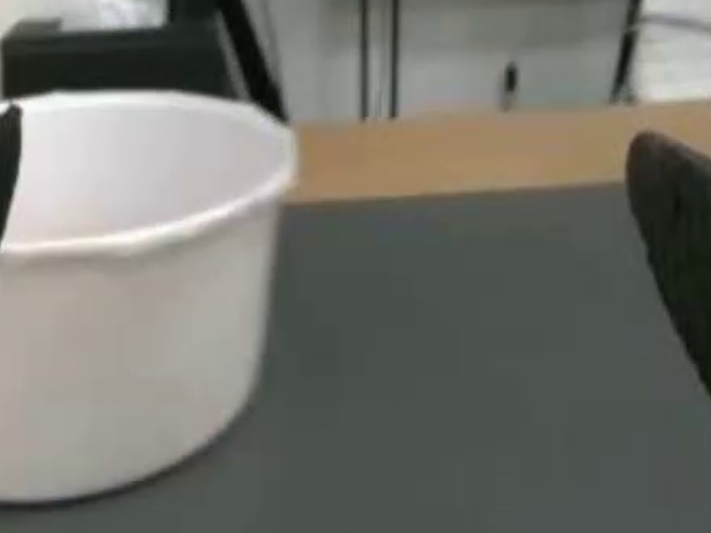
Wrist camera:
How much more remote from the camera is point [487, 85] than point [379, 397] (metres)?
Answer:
About 2.90 m
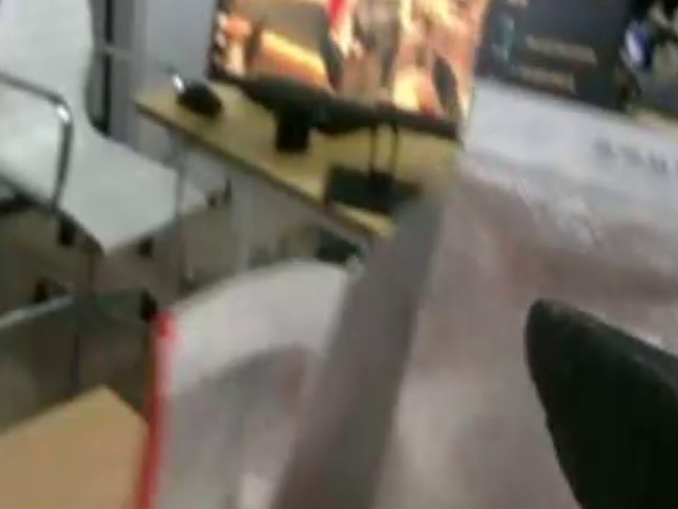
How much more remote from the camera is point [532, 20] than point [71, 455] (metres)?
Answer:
About 0.63 m
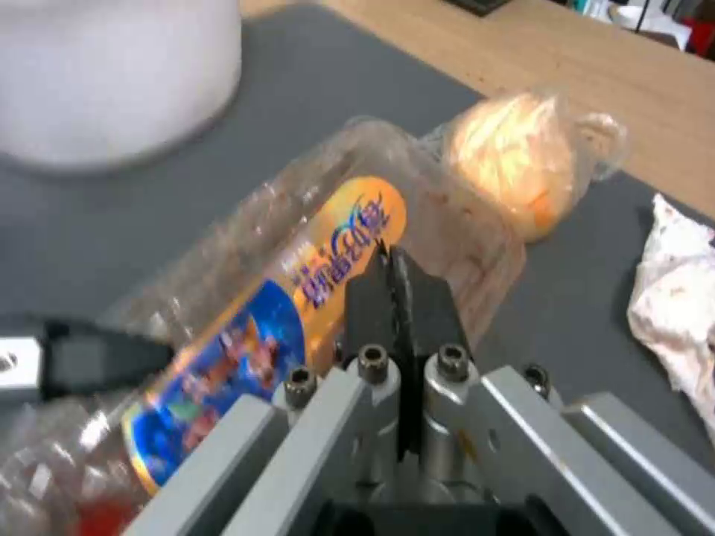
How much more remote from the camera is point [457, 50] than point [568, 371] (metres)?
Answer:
About 0.19 m
